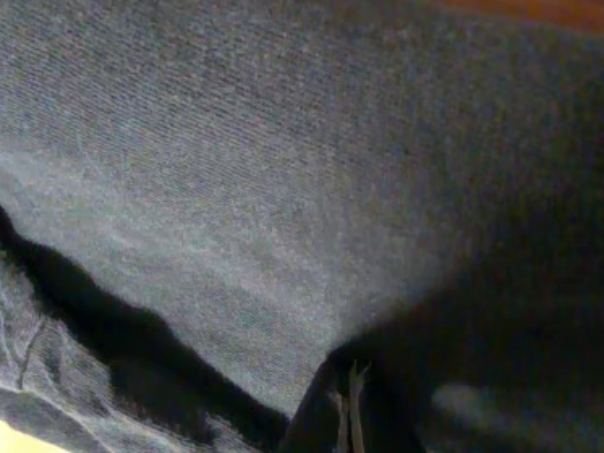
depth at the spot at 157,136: 8.1 centimeters.
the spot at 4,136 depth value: 9.9 centimeters.
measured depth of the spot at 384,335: 8.2 centimeters.
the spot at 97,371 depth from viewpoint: 11.8 centimeters.
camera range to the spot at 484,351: 7.5 centimeters.
